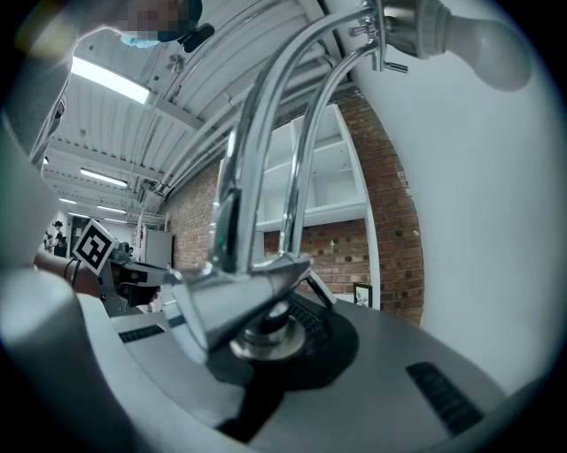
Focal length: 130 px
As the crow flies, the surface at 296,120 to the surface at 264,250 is 95.3 centimeters.
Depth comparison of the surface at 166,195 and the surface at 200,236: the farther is the surface at 166,195.
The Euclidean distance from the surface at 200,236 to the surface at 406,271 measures 210.8 centimeters.
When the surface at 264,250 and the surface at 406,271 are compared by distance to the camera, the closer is the surface at 406,271.
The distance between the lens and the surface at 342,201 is 75.0 centimeters.
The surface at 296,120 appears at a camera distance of 70.1 centimeters.
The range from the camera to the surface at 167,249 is 205.6 centimeters.
